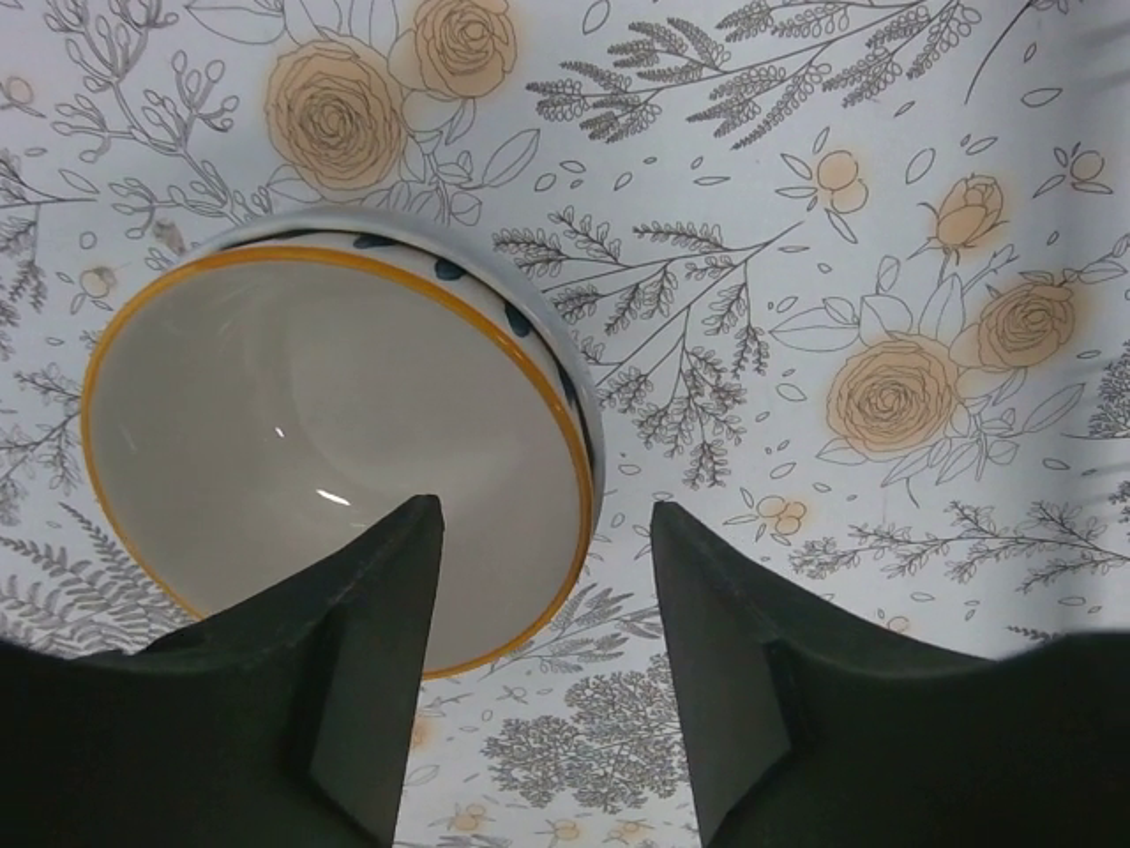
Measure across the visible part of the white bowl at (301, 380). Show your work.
Real size ≈ 10.5 cm
Edges: (91, 366), (597, 502)
Size in pixels = √((597 − 91)² + (502 − 366)²) = 524 px
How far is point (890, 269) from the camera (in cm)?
19.4
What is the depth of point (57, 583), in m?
0.274
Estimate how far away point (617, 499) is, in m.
0.236
